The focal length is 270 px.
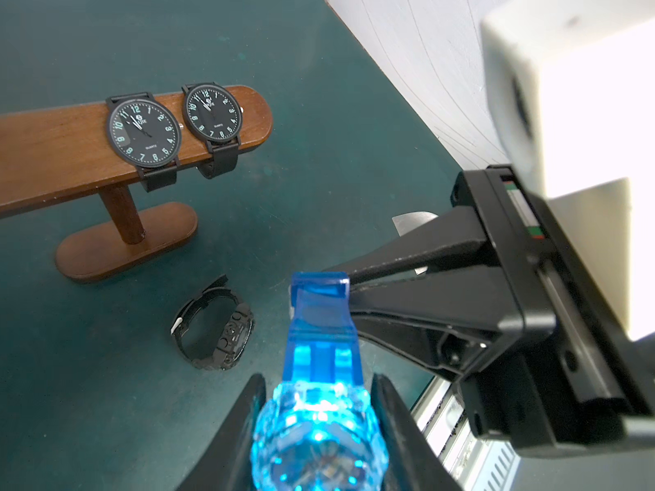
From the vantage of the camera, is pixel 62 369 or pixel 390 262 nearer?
pixel 390 262

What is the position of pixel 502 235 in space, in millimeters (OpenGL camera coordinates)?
(66, 4, -107)

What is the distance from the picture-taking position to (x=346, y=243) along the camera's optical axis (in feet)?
1.270

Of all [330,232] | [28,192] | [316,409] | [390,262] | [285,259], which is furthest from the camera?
[330,232]

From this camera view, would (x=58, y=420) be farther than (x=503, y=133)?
Yes

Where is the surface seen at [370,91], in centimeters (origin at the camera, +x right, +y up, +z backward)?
(8.5, 28.8, -54.5)

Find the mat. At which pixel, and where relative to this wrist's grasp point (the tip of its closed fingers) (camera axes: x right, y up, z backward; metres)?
(35, 383), offset (-0.231, -0.057, -0.118)

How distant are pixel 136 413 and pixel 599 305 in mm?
310

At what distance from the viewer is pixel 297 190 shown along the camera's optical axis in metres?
0.387

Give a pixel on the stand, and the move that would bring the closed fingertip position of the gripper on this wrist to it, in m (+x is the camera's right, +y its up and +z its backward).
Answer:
(35,144), offset (-0.154, 0.098, -0.043)

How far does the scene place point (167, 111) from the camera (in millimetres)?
170

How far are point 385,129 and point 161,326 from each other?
1.521ft

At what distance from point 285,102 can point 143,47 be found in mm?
207

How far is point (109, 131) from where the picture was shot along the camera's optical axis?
0.154 meters

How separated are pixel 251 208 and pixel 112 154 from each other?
0.191m

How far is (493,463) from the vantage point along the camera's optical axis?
1.139 ft

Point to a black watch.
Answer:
[218, 336]

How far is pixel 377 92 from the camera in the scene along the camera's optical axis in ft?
1.816

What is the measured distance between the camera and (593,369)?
0.082 m

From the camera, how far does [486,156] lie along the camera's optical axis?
23.16 inches
